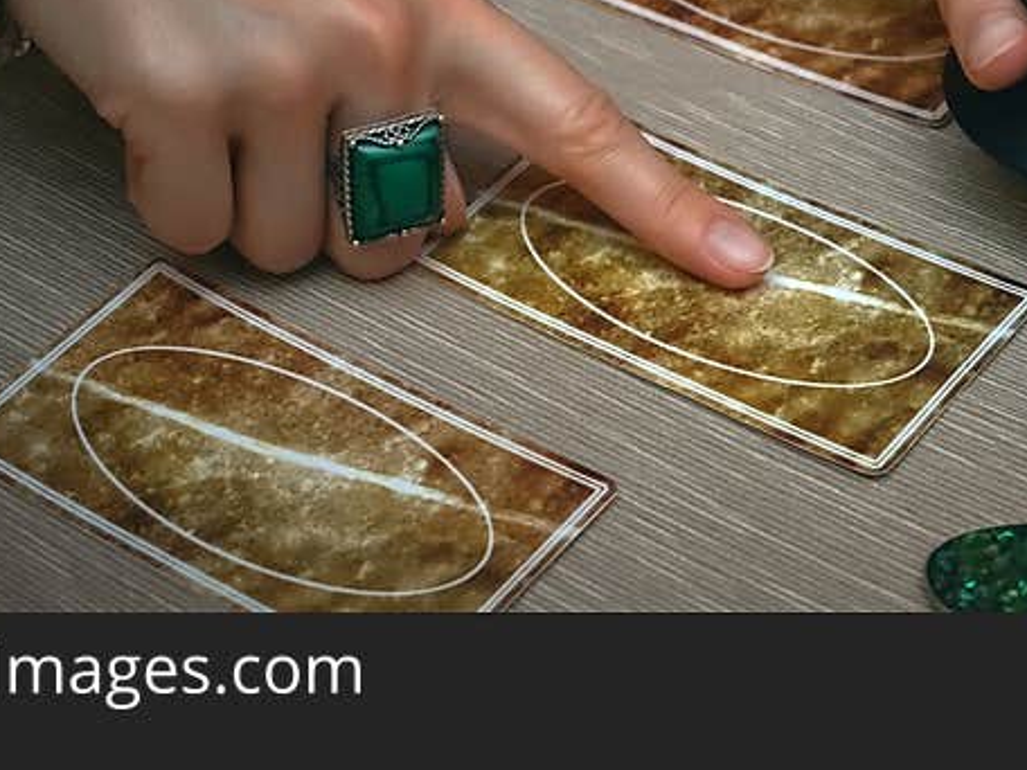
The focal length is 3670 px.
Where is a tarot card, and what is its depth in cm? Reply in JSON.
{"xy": [275, 464], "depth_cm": 72.4}
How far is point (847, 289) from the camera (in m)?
0.764
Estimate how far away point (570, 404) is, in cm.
73.9
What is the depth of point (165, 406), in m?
0.737
